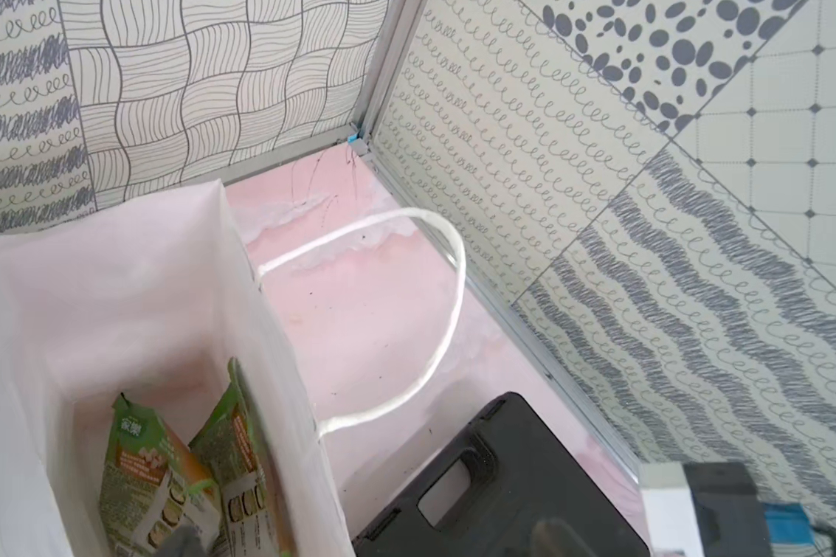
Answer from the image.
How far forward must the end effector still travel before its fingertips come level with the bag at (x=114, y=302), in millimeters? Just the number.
202
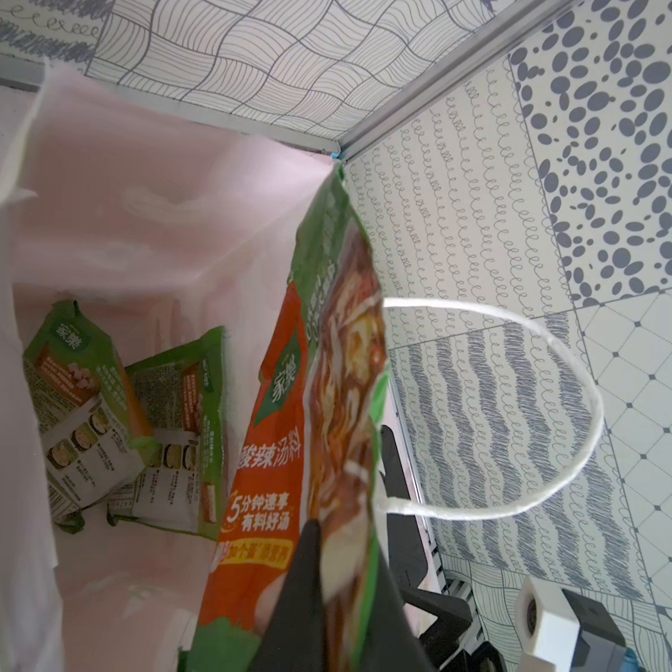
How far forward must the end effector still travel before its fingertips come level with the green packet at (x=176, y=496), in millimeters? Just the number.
134
